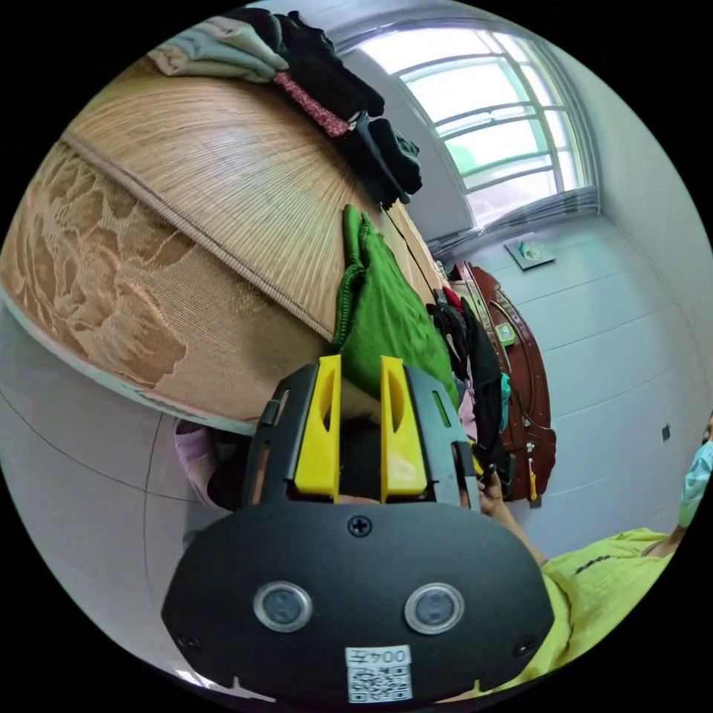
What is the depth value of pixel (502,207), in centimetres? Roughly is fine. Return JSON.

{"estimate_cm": 204}

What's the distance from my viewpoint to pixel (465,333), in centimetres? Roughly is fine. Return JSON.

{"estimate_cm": 101}

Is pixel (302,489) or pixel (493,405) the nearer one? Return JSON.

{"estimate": "pixel (302,489)"}

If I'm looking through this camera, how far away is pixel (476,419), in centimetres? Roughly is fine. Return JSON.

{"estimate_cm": 79}

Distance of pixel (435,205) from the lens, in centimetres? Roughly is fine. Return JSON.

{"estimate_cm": 214}

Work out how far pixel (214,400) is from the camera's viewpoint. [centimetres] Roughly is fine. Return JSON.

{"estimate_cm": 21}

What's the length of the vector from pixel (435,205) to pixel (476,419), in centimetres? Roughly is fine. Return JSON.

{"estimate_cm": 261}

